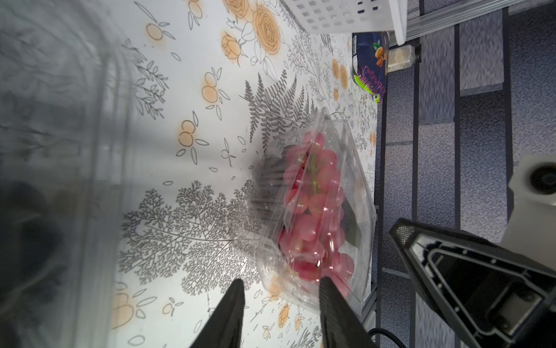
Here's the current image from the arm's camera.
How far back from the point at (367, 44) is the point at (453, 37) along the optical axis in cm? 17 centimetres
How far back from the point at (437, 254) is the point at (396, 203) along the optical axis in cm? 46 centimetres
How far back from the point at (206, 67) is the point at (422, 61) along the optical axis in cm? 45 centimetres
What's the range from the camera to the point at (257, 211) in cm? 18 centimetres
Give an estimate of the distance between the point at (257, 211) and the point at (396, 203). Measure in cm. 55 centimetres
Roughly how far is the point at (422, 61) from the point at (437, 254) in the actual scene in cm? 67 centimetres
Find the distance between the point at (453, 37) and the point at (206, 67). Measure in cm. 74 centimetres
